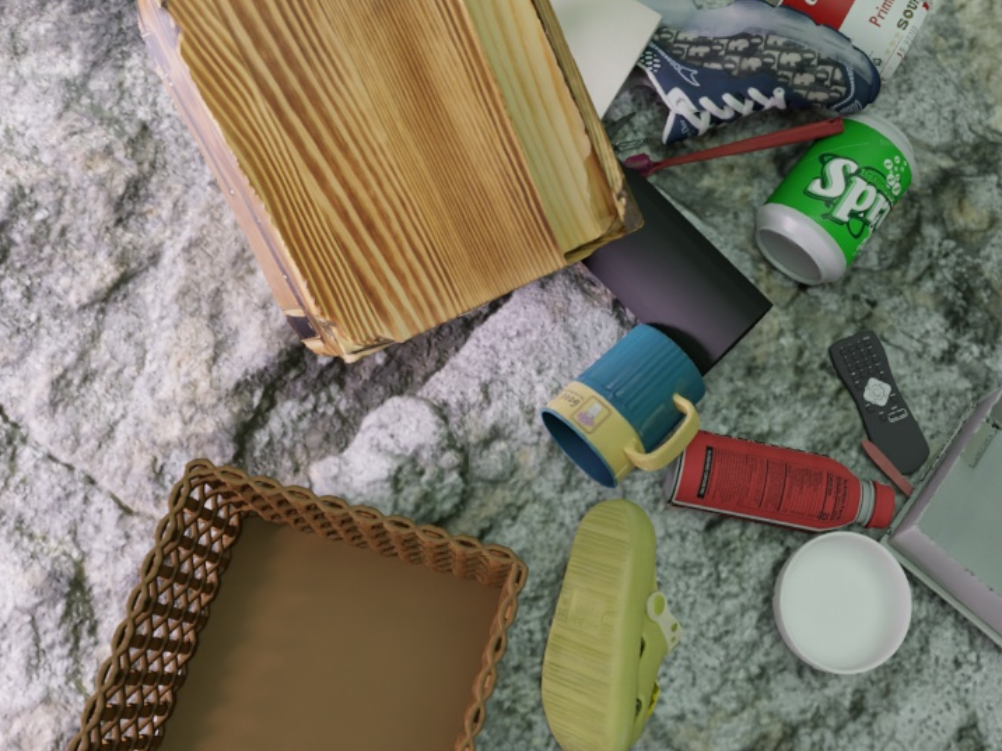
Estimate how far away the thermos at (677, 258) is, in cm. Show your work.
Edge pixels: (624, 167), (768, 312)
Real size across the view ~ 16.6 cm
Apparent size = sqrt((768 - 624)**2 + (312 - 167)**2) = 204 px
Focal length ~ 1280 px
Depth = focal length * real size / apparent size = 1280 * 16.6 / 204 = 104.2 cm
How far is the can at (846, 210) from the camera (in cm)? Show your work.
Edge pixels: (893, 125), (778, 270)
Real size across the view ~ 15.6 cm
Apparent size = sqrt((893 - 778)**2 + (270 - 125)**2) = 185 px
Depth = focal length * real size / apparent size = 1280 * 15.6 / 185 = 107.9 cm
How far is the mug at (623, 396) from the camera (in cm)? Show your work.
Edge pixels: (573, 461), (691, 359)
Real size across the view ~ 12.1 cm
Apparent size = sqrt((691 - 573)**2 + (461 - 359)**2) = 156 px
Depth = focal length * real size / apparent size = 1280 * 12.1 / 156 = 99.3 cm
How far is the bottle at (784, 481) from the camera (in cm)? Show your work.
Edge pixels: (675, 465), (895, 508)
Real size across the view ~ 17.6 cm
Apparent size = sqrt((895 - 675)**2 + (508 - 465)**2) = 224 px
Depth = focal length * real size / apparent size = 1280 * 17.6 / 224 = 100.6 cm
